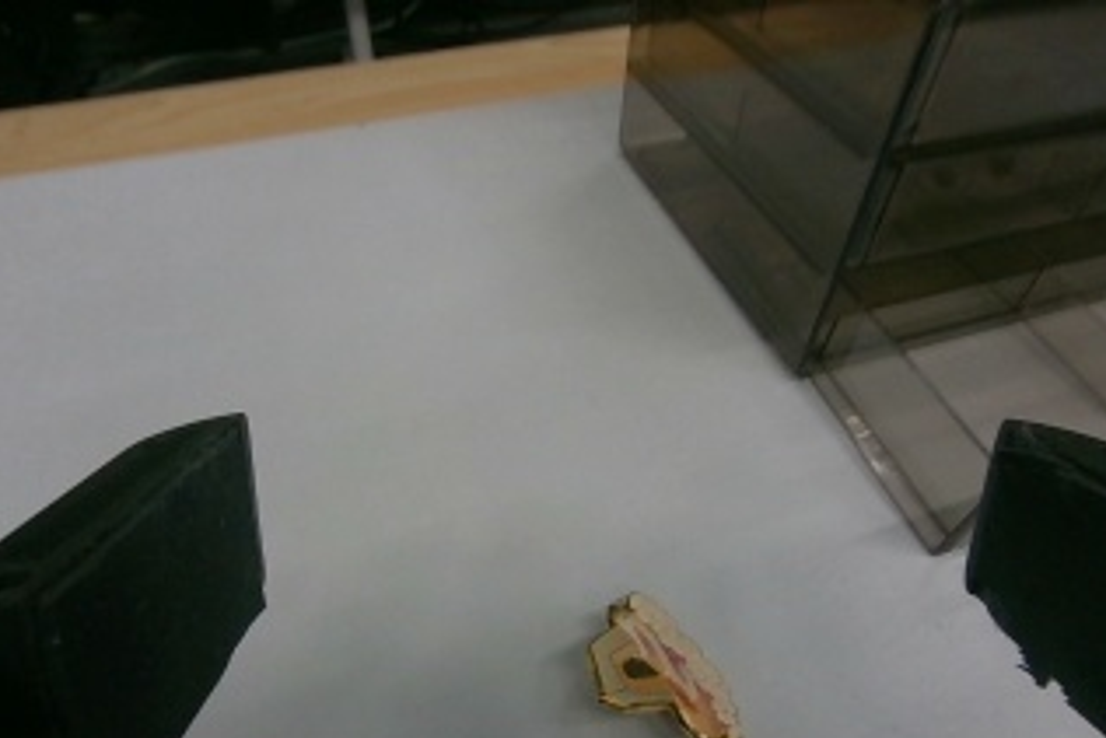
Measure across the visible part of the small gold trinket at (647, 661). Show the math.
True size ≈ 3.2 cm
Endpoints: (599, 637), (733, 705)
Apparent size = √((733 - 599)² + (705 - 637)²) = 150 px
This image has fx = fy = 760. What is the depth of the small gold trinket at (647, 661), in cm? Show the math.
Distance from the camera = focal length · true size / apparent size = 760 · 3.2 / 150 = 16.2 cm
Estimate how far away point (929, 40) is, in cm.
15.1
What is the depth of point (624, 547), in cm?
18.7
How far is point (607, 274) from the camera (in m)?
0.25
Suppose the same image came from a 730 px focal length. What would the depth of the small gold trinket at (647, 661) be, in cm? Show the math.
Distance from the camera = focal length · true size / apparent size = 730 · 3.2 / 150 = 15.6 cm
